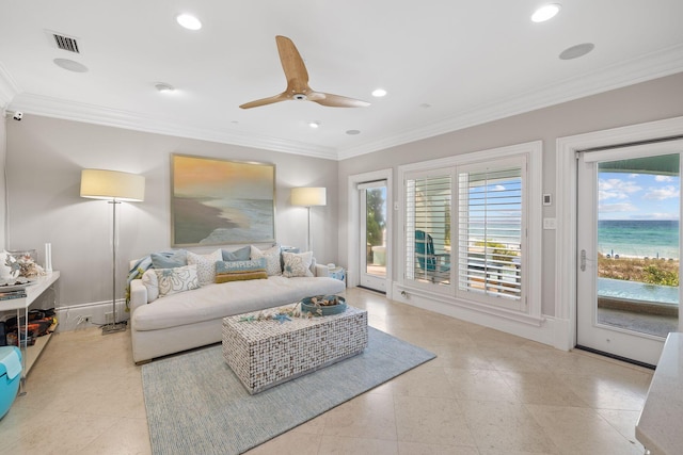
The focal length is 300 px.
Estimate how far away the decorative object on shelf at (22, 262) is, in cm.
291.1
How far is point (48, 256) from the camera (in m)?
3.330
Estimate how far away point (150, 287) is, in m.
3.186
